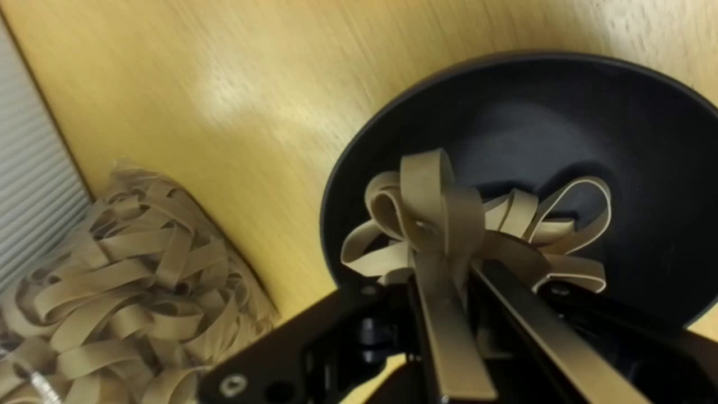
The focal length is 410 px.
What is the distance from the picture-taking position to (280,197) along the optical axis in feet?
0.88

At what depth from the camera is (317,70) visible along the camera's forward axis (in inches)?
8.46

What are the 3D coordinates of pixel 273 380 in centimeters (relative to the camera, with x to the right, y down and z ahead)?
(-1.8, 3.6, 8.3)

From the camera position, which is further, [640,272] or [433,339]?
[640,272]

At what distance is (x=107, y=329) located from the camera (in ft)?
0.67

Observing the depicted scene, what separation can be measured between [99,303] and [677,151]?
0.919ft

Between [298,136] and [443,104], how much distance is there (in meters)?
0.09

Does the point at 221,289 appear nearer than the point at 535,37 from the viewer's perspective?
No

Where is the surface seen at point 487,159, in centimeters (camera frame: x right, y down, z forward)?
(6.8, -2.4, 22.0)

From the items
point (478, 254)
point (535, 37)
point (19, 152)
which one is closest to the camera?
point (478, 254)

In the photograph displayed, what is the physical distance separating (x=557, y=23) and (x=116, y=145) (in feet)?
0.87

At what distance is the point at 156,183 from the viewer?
0.27 meters

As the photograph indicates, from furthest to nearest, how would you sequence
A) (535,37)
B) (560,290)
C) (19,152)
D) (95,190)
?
(95,190) → (19,152) → (535,37) → (560,290)

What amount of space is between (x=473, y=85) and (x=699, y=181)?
0.353ft

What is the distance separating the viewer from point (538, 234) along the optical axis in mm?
228

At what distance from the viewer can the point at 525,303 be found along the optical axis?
10.6 cm

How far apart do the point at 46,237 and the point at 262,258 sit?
137mm

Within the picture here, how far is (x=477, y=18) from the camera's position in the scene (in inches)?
7.33

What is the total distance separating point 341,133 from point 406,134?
4.5 centimetres

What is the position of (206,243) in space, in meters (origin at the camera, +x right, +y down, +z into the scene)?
(-0.102, 0.026, 0.272)

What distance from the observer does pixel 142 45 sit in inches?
8.91

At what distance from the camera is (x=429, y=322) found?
0.10 m

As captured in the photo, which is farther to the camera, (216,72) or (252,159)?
(252,159)
